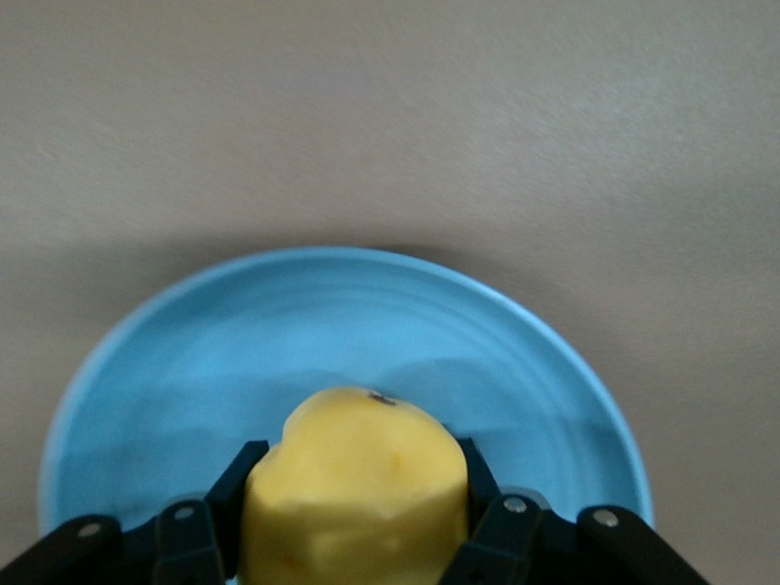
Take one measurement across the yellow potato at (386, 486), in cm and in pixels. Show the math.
Physical size ~ 5.9 cm
Endpoints: (246, 486), (466, 486)
Apparent size = 466 - 246 = 220 px
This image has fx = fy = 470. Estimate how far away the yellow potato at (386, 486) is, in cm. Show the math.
Distance = focal length * physical size / apparent size = 470 * 5.9 / 220 = 12.6 cm
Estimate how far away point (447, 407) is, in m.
0.16
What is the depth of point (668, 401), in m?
0.16
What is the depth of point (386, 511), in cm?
11.6
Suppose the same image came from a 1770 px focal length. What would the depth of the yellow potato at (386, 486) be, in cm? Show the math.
Distance = focal length * physical size / apparent size = 1770 * 5.9 / 220 = 47.5 cm
